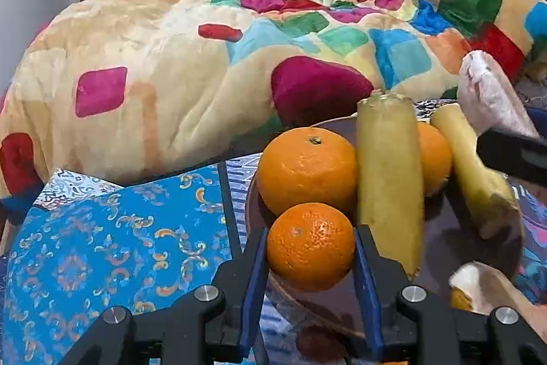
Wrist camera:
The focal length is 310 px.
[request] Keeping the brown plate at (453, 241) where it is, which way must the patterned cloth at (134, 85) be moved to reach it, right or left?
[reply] Right
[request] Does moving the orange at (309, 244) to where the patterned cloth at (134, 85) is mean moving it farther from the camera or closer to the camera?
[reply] Farther
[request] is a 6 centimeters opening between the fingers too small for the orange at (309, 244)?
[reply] No
